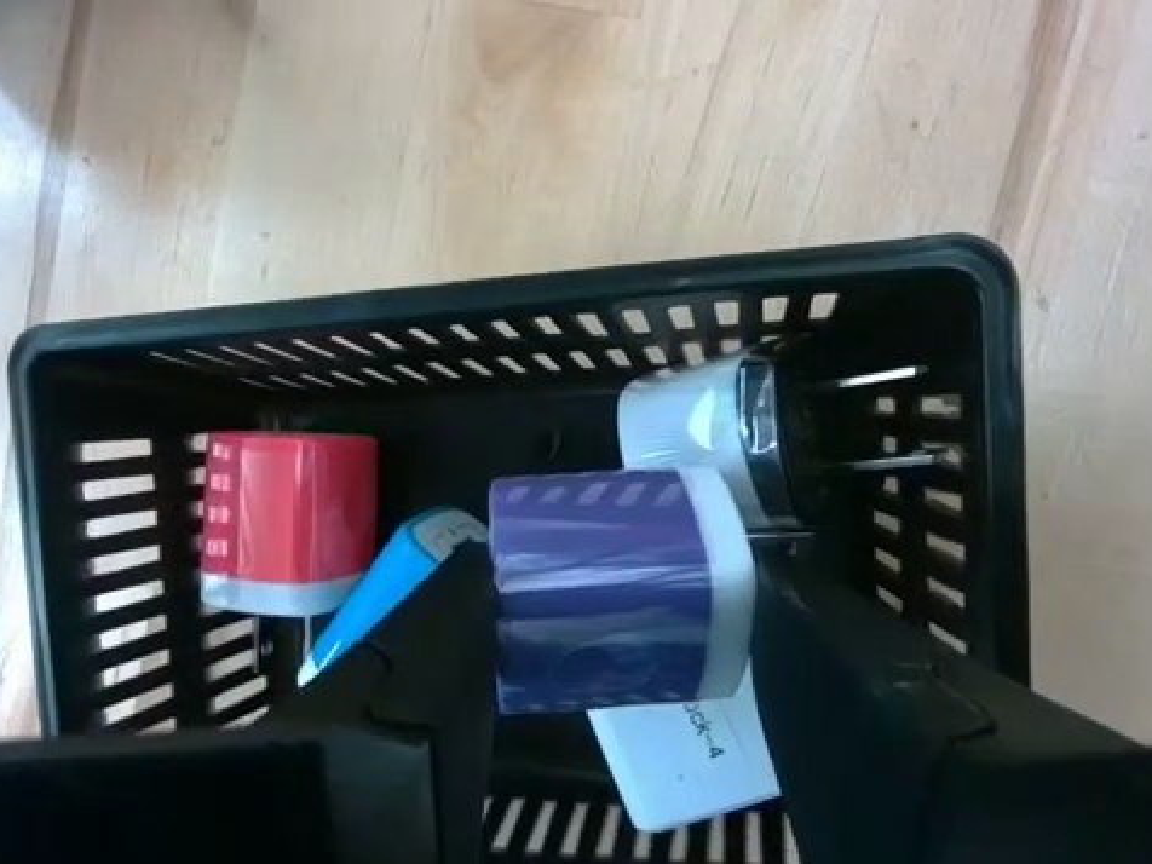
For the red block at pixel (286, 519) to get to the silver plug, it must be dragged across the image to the right.
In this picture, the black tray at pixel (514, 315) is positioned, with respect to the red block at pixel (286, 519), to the right.
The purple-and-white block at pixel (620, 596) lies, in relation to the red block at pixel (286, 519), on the right side of it in the image.
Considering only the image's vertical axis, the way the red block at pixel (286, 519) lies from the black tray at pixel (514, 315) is down.
